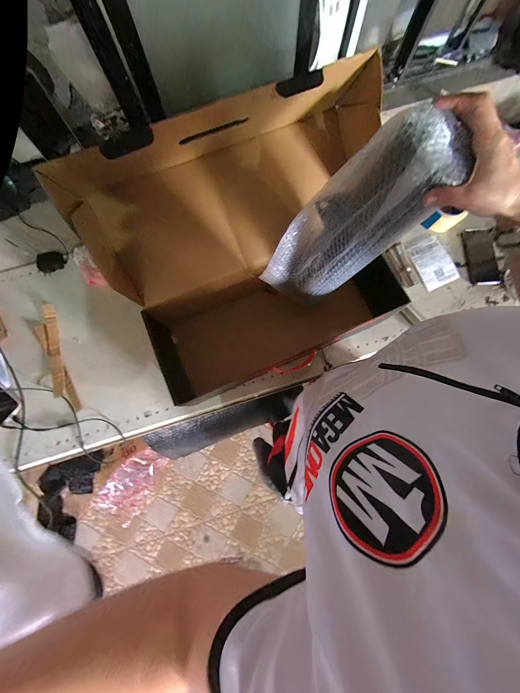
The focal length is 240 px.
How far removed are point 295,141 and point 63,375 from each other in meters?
0.76

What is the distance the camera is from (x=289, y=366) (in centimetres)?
63.7

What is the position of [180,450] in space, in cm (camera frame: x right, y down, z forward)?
(-28.0, 36.8, 86.1)

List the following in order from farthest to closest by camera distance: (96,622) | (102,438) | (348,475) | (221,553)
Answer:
(221,553) → (102,438) → (96,622) → (348,475)

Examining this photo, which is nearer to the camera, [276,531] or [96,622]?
[96,622]

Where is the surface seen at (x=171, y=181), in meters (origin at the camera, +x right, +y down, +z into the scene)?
(-0.166, -0.307, 0.455)

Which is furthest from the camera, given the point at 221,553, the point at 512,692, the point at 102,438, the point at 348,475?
the point at 221,553

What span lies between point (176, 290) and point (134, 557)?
1531 mm

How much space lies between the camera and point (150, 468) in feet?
4.16

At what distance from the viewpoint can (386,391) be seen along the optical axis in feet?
0.67

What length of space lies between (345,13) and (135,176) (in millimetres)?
493

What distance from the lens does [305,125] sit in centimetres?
47.9

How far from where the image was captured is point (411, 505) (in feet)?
0.46

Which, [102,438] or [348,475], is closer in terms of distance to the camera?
[348,475]

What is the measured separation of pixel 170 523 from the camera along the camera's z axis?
132.2 cm

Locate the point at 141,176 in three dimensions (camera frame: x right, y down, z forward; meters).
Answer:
(-0.216, -0.308, 0.443)

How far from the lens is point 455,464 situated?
0.444 feet

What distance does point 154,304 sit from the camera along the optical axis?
538 mm

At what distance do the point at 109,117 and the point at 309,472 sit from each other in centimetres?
72.5

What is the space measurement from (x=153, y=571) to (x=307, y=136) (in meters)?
1.89

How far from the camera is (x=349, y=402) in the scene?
0.743ft

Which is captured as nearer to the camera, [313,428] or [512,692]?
[512,692]

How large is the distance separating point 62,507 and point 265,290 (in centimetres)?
163.1
